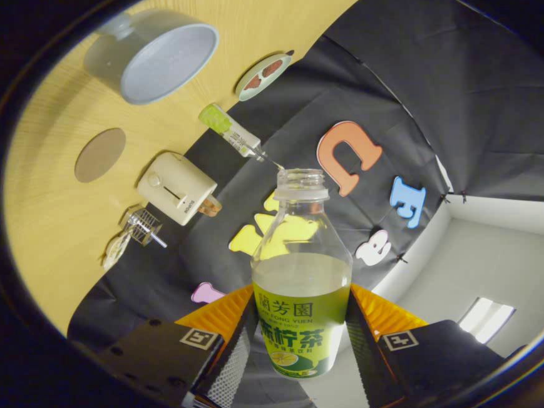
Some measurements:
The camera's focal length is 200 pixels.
Q1. Is the spot at pixel x=330, y=288 nearer than 4 centimetres to the camera or not?
a: Yes
b: No
A1. b

Q2. I want to know how far the small green-capped tube located at x=234, y=134 is from the camera.
a: 87 centimetres
b: 46 centimetres
A2. b

Q3. What's the length of the vector from the spot at pixel x=302, y=189 to the small green-capped tube located at x=234, y=134?
a: 87 centimetres
b: 41 centimetres
A3. b

Q4. Judging from the image, how far is the spot at pixel x=423, y=306 from the spot at pixel x=330, y=288?
a: 287 centimetres
b: 78 centimetres
c: 149 centimetres
d: 553 centimetres
A4. c

Q5. I need the actual distance from the spot at pixel x=424, y=204 to the spot at pixel x=373, y=107, not the on-screen one.
a: 156 centimetres
b: 78 centimetres
A5. b

Q6. Tell me how far it is between the spot at pixel x=275, y=92 and the spot at pixel x=432, y=201.
a: 57 centimetres
b: 119 centimetres
A6. b

Q7. Find the depth of the spot at pixel x=373, y=107.
a: 22 centimetres
b: 72 centimetres
c: 12 centimetres
d: 39 centimetres
A7. b

Q8. what depth is the spot at pixel x=423, y=306 at
a: 174 centimetres
b: 91 centimetres
A8. b

